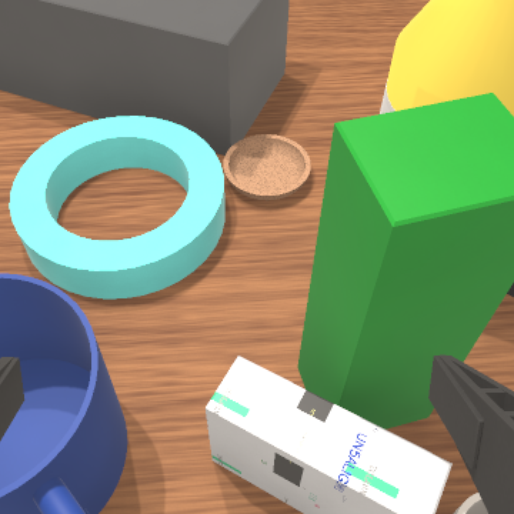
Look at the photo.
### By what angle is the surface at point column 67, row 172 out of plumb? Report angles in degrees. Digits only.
0

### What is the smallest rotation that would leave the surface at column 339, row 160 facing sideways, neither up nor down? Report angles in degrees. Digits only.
0

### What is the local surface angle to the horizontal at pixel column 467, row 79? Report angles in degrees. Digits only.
62

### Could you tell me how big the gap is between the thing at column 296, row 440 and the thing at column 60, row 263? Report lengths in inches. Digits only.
3.1

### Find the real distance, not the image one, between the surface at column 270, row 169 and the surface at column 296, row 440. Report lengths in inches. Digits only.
7.5

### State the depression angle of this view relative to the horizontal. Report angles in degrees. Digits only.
53

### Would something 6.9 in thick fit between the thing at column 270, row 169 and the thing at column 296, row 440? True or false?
false

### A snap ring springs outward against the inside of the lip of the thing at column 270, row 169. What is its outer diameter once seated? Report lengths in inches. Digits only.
1.7

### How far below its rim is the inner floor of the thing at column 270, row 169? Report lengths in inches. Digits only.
0.3

